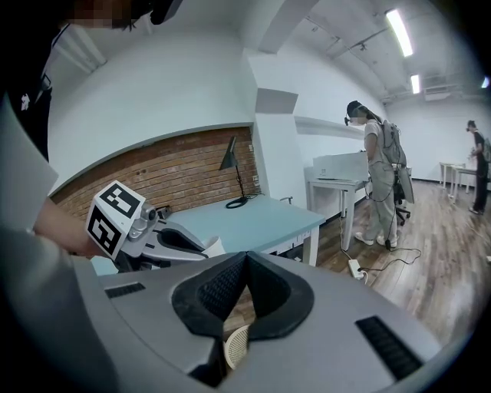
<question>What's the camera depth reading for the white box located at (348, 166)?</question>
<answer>Somewhere near 0.857 m.</answer>
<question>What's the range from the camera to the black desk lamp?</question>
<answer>It's about 0.790 m away.</answer>
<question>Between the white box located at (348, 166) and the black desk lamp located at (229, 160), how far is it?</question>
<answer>Close to 1.065 m.</answer>
